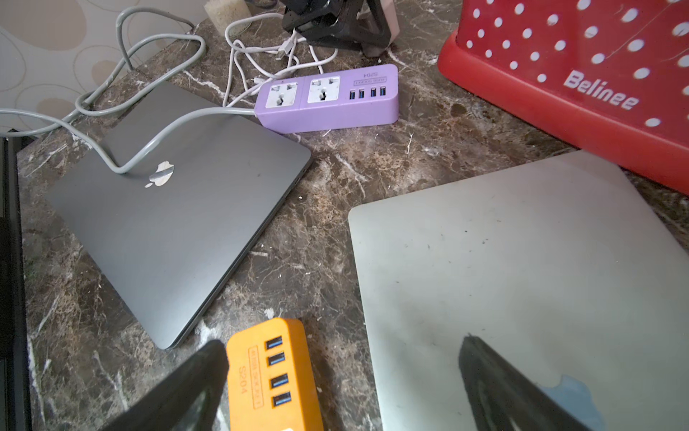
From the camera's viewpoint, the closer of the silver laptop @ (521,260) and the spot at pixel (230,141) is the silver laptop @ (521,260).
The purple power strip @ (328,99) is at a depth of 253mm.
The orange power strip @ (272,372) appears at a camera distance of 160mm.
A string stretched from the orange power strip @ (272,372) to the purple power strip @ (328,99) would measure 232mm.
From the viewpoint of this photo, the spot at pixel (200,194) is 259mm away.
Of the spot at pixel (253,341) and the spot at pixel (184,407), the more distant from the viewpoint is the spot at pixel (253,341).
